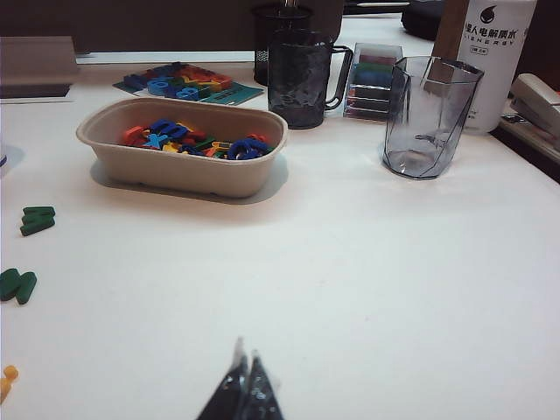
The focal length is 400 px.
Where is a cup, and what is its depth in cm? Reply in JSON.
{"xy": [432, 87], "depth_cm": 34.8}
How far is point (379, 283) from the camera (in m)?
0.288
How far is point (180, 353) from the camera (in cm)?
23.7
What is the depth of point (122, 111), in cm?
40.9
